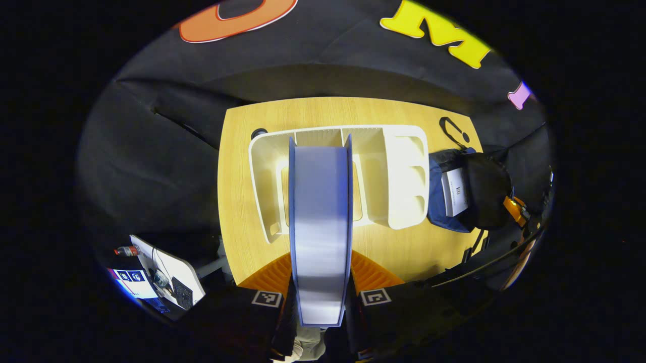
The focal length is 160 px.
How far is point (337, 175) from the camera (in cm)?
10.6
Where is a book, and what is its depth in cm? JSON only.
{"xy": [320, 227], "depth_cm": 10.3}
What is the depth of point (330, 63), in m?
0.29
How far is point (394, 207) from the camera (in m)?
0.28
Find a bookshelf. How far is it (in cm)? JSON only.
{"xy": [398, 176], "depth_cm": 27.0}
